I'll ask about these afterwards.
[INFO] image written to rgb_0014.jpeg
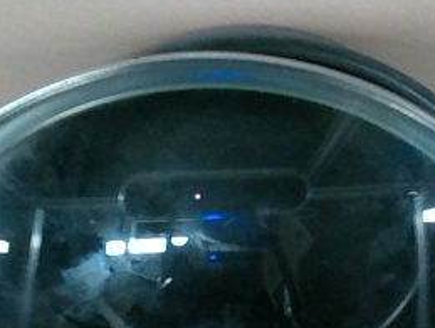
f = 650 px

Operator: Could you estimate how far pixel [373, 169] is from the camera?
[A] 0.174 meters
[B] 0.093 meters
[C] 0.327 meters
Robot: A
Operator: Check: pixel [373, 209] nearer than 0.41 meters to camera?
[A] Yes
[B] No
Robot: A
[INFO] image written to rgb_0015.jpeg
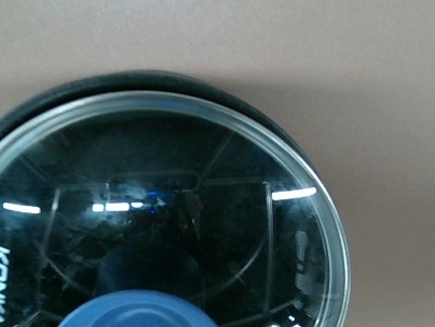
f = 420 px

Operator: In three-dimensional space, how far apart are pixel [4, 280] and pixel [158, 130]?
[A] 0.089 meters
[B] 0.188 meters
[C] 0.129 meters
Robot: A
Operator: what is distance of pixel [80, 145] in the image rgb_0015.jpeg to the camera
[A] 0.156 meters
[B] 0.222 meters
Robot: A
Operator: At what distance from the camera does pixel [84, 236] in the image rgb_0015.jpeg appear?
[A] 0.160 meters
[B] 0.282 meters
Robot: A
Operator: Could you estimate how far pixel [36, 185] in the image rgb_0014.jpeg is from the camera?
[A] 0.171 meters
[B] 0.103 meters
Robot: A
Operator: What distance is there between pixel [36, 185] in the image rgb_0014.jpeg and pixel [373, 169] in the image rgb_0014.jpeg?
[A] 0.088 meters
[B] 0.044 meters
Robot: A
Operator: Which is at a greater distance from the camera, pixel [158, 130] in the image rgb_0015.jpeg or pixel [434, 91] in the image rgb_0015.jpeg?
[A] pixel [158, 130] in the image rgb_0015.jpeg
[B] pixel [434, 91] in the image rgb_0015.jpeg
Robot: B
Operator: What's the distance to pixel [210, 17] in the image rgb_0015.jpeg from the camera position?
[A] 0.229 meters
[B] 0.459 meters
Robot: A
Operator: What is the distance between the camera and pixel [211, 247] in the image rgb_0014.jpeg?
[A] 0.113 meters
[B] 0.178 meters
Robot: B
